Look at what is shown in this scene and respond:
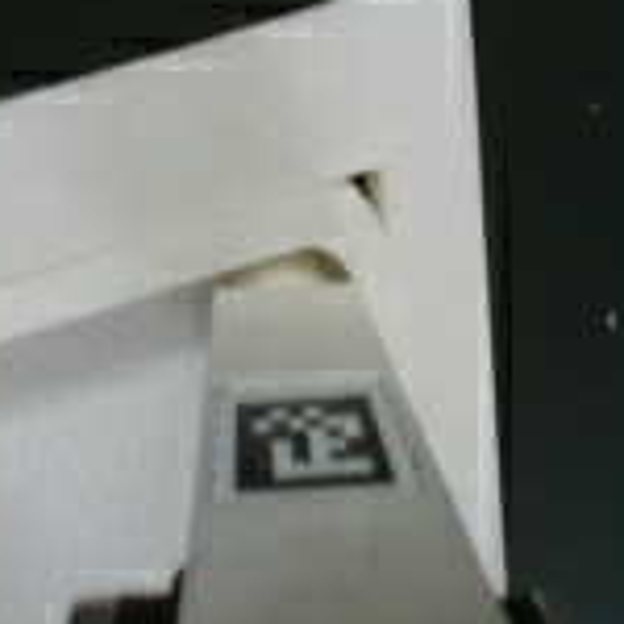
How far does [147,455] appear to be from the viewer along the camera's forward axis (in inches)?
6.77

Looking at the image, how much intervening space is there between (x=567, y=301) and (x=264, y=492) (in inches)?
4.96

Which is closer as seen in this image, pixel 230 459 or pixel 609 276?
pixel 230 459

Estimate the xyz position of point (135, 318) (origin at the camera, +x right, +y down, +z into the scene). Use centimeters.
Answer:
(-4.5, 0.1, 16.7)

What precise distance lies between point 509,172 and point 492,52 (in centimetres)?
1.8

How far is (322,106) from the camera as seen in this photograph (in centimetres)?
13.9

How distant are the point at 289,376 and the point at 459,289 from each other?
5.8cm

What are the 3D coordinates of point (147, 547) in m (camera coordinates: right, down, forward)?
(-0.044, 0.036, 0.175)

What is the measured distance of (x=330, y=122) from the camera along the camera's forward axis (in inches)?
5.50

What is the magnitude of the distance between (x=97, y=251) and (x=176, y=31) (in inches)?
1.60

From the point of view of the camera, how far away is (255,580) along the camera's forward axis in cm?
6.6

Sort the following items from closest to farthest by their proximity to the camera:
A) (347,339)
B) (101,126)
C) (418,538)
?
1. (418,538)
2. (347,339)
3. (101,126)

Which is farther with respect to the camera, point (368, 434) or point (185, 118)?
point (185, 118)

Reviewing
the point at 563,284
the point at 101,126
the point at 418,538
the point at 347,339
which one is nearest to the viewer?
the point at 418,538

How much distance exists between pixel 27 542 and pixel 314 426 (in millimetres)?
115

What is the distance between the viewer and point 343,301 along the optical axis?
5.54 inches

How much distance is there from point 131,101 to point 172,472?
0.203 ft

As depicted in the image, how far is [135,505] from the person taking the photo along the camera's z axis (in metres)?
0.174

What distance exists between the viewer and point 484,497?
15.2 cm

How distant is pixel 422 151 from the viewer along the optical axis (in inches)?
5.59

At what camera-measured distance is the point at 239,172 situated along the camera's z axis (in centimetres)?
13.9

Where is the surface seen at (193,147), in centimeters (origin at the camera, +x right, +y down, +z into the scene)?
(-2.5, -2.0, 13.8)

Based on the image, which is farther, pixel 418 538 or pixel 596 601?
pixel 596 601
